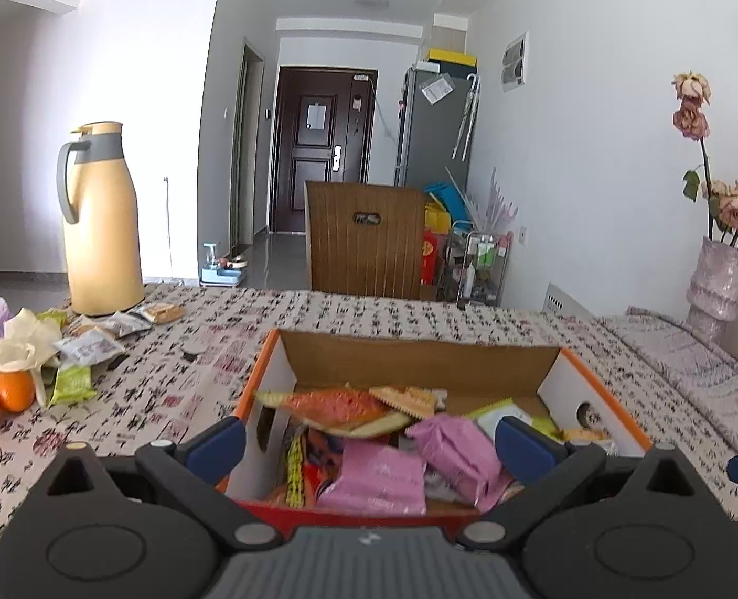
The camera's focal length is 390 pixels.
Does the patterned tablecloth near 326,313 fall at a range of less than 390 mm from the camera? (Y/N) N
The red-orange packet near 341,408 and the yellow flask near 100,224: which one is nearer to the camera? the red-orange packet
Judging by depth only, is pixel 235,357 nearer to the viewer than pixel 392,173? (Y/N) Y
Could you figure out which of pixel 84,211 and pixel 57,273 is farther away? pixel 57,273
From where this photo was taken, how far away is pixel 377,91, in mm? 4203 mm
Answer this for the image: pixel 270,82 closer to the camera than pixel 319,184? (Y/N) N
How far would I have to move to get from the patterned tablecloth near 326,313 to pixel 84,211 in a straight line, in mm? 425 mm
